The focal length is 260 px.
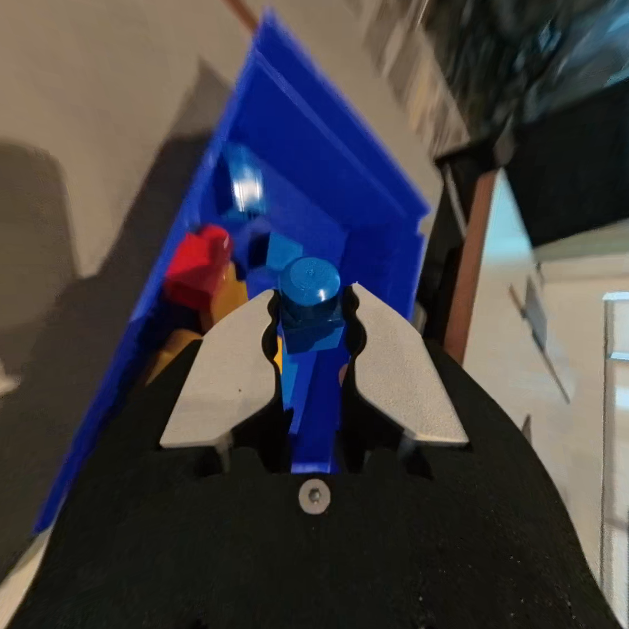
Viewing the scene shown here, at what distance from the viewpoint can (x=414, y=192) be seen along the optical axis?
264 mm

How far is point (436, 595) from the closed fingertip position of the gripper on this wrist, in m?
0.118

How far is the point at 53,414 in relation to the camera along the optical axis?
0.169m

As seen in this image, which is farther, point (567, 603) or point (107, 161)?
point (107, 161)

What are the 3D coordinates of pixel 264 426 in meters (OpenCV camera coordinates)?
(-0.013, 0.029, 0.068)

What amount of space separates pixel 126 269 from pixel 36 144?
0.087 m

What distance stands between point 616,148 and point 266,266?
1.247 metres

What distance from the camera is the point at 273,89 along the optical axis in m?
0.195

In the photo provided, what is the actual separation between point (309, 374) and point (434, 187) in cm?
44.7

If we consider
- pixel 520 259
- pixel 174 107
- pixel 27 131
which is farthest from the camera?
pixel 520 259

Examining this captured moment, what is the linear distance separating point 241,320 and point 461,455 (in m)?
0.079

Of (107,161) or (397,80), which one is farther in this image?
(397,80)

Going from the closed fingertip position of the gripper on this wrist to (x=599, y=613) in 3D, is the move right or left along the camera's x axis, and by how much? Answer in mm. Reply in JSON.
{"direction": "right", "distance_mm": 42}

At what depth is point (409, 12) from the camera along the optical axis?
1.759m

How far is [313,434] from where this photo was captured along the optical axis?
0.273 metres

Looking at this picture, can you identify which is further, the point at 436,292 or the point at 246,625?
the point at 436,292

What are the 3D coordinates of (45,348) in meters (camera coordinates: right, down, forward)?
(-0.170, 0.021, 0.167)

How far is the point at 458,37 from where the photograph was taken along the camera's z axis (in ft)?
6.987

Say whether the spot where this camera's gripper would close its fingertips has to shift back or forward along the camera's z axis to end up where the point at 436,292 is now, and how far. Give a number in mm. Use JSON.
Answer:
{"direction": "forward", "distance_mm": 323}

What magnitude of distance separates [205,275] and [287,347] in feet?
0.269

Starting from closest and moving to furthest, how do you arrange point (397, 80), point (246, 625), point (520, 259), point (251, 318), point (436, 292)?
point (246, 625) → point (251, 318) → point (436, 292) → point (520, 259) → point (397, 80)

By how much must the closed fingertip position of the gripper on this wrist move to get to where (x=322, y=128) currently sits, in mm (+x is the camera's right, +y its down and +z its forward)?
(7, -142, 76)

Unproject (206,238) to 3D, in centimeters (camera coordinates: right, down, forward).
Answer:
(-7.6, -5.3, 18.5)

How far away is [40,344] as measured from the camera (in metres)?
0.165

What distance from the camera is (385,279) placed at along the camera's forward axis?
282 mm

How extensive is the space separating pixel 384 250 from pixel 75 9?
11.80 inches

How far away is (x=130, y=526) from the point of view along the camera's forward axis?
0.150ft
